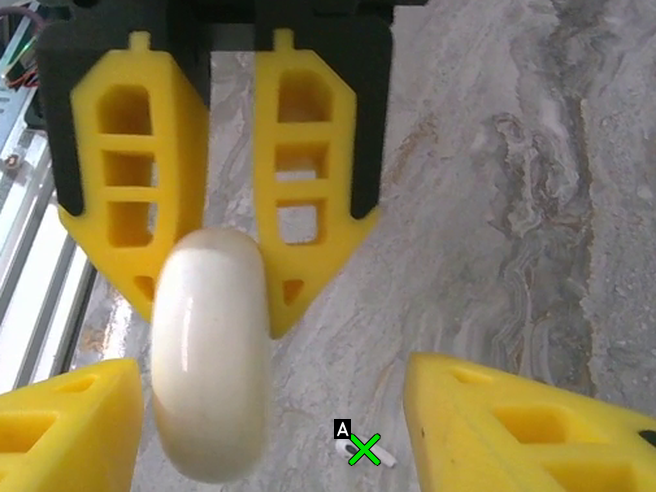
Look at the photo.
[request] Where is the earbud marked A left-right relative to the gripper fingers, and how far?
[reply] Right 5.1 cm.
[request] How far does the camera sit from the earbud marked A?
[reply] 26.8 cm.
